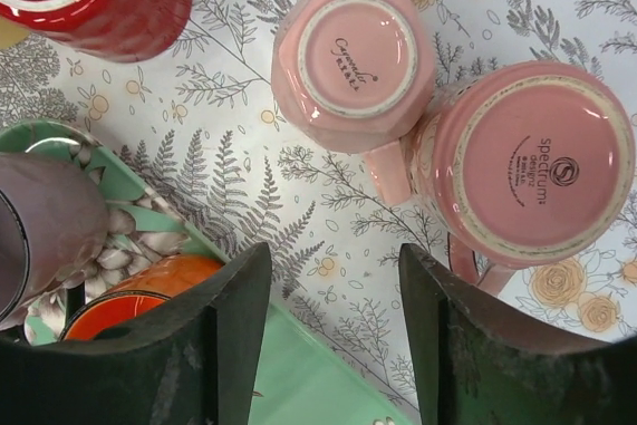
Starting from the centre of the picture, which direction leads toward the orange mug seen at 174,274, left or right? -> left
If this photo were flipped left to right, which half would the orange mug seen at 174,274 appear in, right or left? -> right
